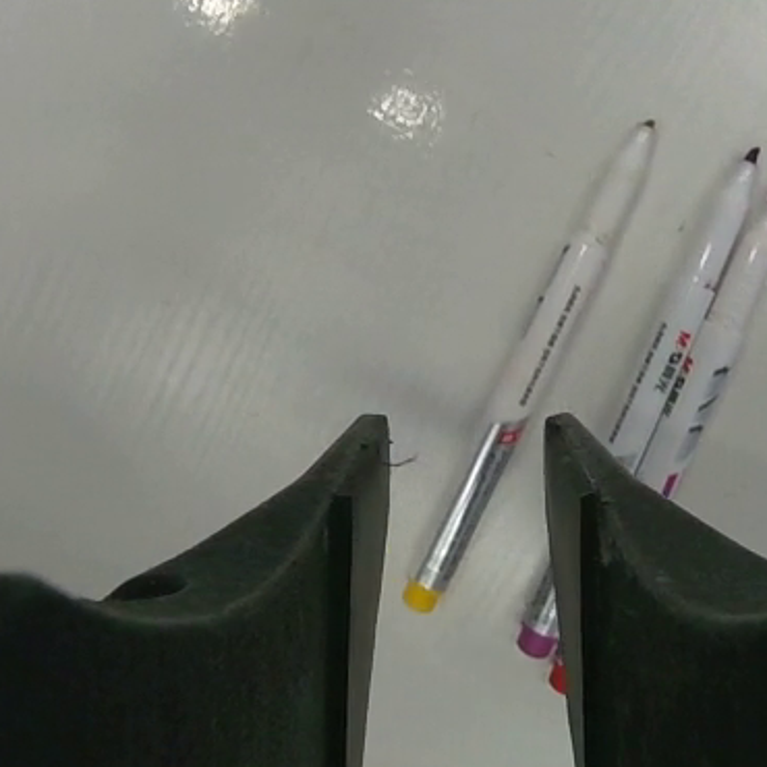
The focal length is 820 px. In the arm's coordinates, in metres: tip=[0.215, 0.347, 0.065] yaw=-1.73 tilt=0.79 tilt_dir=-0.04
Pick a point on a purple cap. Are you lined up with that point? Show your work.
Purple cap: at (533, 643)
Where the gripper would land if lowered vertically: (492, 386)
Error right in the image ≈ 0.010 m
Error up in the image ≈ -0.065 m
Image right, in the arm's axes = (cos(yaw), sin(yaw)) = (cos(-1.73), sin(-1.73)) = (-0.159, -0.987)
Image up, in the arm's axes = (-sin(yaw), cos(yaw)) = (0.987, -0.159)
Move = error right × image right + error up × image up = 0.010 × (-0.159, -0.987) + (-0.065) × (0.987, -0.159) = (-0.066, 0.000) m
New position = tip + move = (0.215, 0.347) + (-0.066, 0.000) = (0.149, 0.347) m
Distance to move = √((-0.066)² + 0.000²) = 0.066 m
Lined up (within 0.02 m)? 0.066 ≥ 0.02, so no
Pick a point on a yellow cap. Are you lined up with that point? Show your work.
Yellow cap: at (419, 598)
Where the gripper would land if lowered vertically: (492, 386)
Error right in the image ≈ -0.019 m
Error up in the image ≈ -0.056 m
Image right, in the arm's axes = (cos(yaw), sin(yaw)) = (cos(-1.73), sin(-1.73)) = (-0.159, -0.987)
Image up, in the arm's axes = (-sin(yaw), cos(yaw)) = (0.987, -0.159)
Move = error right × image right + error up × image up = -0.019 × (-0.159, -0.987) + (-0.056) × (0.987, -0.159) = (-0.052, 0.028) m
New position = tip + move = (0.215, 0.347) + (-0.052, 0.028) = (0.163, 0.375) m
Distance to move = √((-0.052)² + 0.028²) = 0.059 m
Lined up (within 0.02 m)? 0.059 ≥ 0.02, so no
